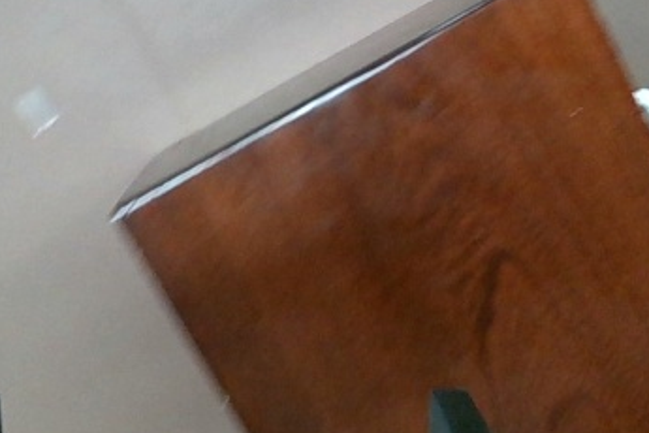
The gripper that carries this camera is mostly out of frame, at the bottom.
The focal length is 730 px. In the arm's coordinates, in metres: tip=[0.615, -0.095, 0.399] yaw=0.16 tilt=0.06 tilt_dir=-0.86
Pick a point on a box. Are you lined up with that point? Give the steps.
Box: at (480, 290)
Spot straight below the gripper: (225, 218)
Offset right in the picture ~ 0.128 m
Offset up in the picture ~ -0.041 m
Picture right, in the arm's axes = (cos(yaw), sin(yaw)) = (cos(0.16), sin(0.16)) = (0.987, 0.159)
Picture up, in the arm's axes = (-sin(yaw), cos(yaw)) = (-0.159, 0.987)
Move = offset right * picture right + offset up * picture up = 0.128 * (0.987, 0.159) + (-0.041) * (-0.159, 0.987) = (0.133, -0.020) m
New position = tip + move = (0.615, -0.095) + (0.133, -0.020) = (0.748, -0.115) m
Distance to move = sqrt(0.133**2 + (-0.020)**2) = 0.134 m
Lined up (within 0.02 m)? 0.134 >= 0.02, so no
